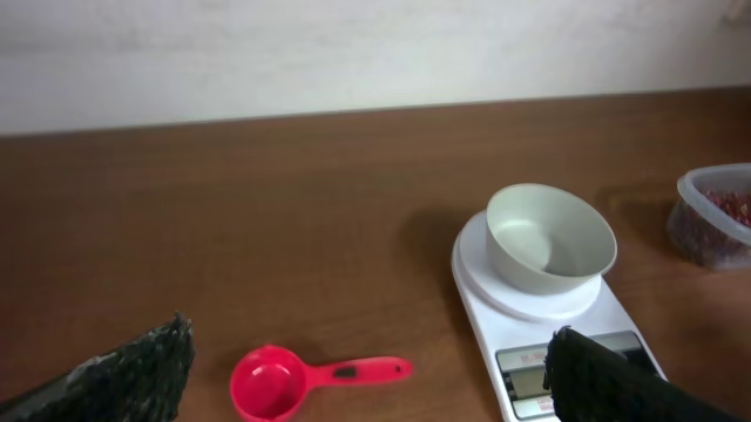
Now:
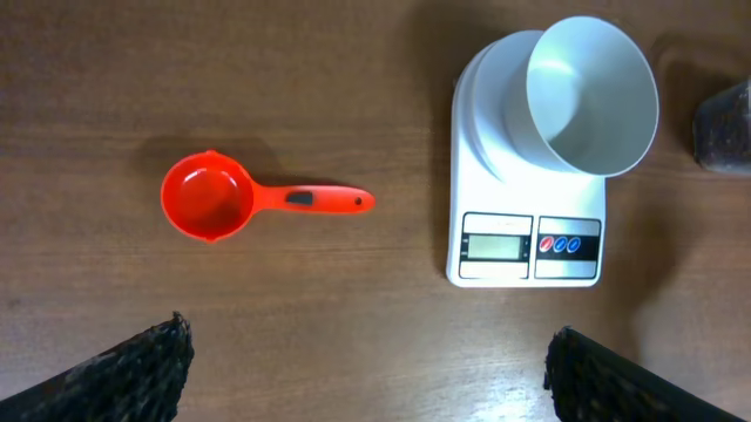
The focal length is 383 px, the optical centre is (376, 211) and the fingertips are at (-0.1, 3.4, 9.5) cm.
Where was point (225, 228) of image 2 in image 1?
[284, 410]
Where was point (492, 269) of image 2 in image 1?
[547, 403]
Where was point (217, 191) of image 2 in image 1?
[276, 384]
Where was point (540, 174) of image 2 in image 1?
[548, 301]
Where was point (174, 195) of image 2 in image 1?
[241, 389]
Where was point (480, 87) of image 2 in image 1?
[466, 254]
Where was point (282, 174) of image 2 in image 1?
[328, 359]
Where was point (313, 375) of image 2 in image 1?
out of view
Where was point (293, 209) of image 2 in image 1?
[341, 382]
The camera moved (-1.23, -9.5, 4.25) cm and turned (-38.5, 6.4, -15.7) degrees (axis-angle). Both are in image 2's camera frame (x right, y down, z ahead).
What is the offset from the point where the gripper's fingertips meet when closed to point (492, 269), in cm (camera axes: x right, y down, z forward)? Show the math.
In image 1: (547, 403)
Lens distortion: small
With the camera's turn undone = (547, 403) rotated by (38.5, -6.4, 15.7) degrees = (465, 159)
Disparity in y = 159 − 269 = -110 px
Pixels from centre = 159 − 211 = -52 px
Depth = (focal length × move down − pixels from centre × move ahead) / disparity = (383 × (-9.5) − (-52) × 4.25) / (-110) = (-3638.5 − (-221)) / (-110) = -3417.5 / (-110) = 31.1 cm
Right of the camera = (x − centre x) × depth / focal length = (492 − 376) × 31.1 / 383 = 9.4 cm
Down from the camera = (y − centre y) × depth / focal length = (269 − 211) × 31.1 / 383 = 4.7 cm
Offset = (right, down, depth) − fingertips = (9.4, 4.7, 31.1) − (-0.1, 3.4, 9.5) = (9.5, 1.3, 21.6) cm
Between the fingers? no
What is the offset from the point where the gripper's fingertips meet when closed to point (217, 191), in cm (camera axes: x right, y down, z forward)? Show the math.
In image 1: (276, 384)
Lens distortion: small
With the camera's turn undone = (276, 384) rotated by (38.5, -6.4, 15.7) degrees = (225, 78)
Disparity in y = 78 − 191 = -113 px
Pixels from centre = 78 − 211 = -133 px
Depth = (focal length × move down − pixels from centre × move ahead) / disparity = (383 × (-9.5) − (-133) × 4.25) / (-113) = (-3638.5 − (-565.25)) / (-113) = -3073.25 / (-113) = 27.2 cm
Right of the camera = (x − centre x) × depth / focal length = (217 − 376) × 27.2 / 383 = -11.3 cm
Down from the camera = (y − centre y) × depth / focal length = (191 − 211) × 27.2 / 383 = -1.4 cm
Offset = (right, down, depth) − fingertips = (-11.3, -1.4, 27.2) − (-0.1, 3.4, 9.5) = (-11.2, -4.8, 17.7) cm
Between the fingers? no
